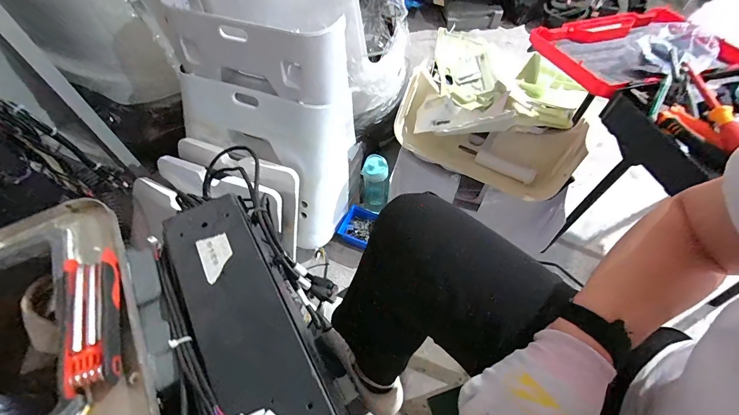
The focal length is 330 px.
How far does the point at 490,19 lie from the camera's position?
1668 millimetres

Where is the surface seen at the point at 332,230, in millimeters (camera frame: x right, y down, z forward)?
(-107, 67, 953)

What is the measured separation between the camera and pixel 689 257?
0.318 m

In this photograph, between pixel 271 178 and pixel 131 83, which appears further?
pixel 131 83

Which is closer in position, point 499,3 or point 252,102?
point 252,102

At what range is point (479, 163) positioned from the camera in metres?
0.945

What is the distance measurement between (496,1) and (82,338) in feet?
6.359

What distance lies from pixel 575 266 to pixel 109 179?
1309 mm

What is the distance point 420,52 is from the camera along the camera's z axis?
5.239ft

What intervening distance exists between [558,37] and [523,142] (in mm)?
252

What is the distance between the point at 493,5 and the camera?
1.622m

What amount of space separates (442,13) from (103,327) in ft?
6.106

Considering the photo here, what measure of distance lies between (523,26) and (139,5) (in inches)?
63.14

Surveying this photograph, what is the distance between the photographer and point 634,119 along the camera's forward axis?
1.861ft

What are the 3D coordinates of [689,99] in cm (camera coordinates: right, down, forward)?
(58.1, -19.6, 59.9)

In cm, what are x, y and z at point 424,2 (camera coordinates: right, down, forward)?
(27.1, -101.3, 163.1)

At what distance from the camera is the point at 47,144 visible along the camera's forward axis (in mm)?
704

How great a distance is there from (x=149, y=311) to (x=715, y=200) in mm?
551

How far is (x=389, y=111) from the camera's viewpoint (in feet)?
3.525

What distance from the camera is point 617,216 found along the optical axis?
1.059 m

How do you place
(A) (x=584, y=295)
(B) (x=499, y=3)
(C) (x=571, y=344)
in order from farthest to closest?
(B) (x=499, y=3) > (A) (x=584, y=295) > (C) (x=571, y=344)

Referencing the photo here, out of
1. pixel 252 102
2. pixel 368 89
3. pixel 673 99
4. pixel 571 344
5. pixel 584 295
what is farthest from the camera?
pixel 368 89

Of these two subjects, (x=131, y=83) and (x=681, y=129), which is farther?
(x=131, y=83)
